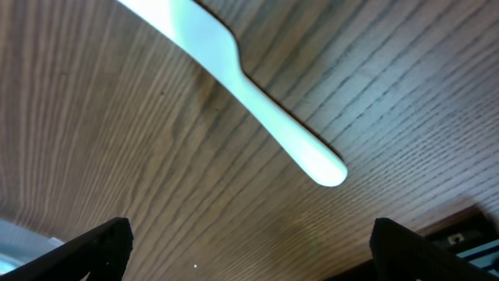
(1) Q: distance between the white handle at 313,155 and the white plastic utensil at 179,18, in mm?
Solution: 104 mm
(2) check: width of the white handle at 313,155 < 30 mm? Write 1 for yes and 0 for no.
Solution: 1
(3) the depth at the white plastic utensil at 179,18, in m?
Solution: 0.12 m
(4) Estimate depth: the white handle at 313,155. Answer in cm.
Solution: 15 cm
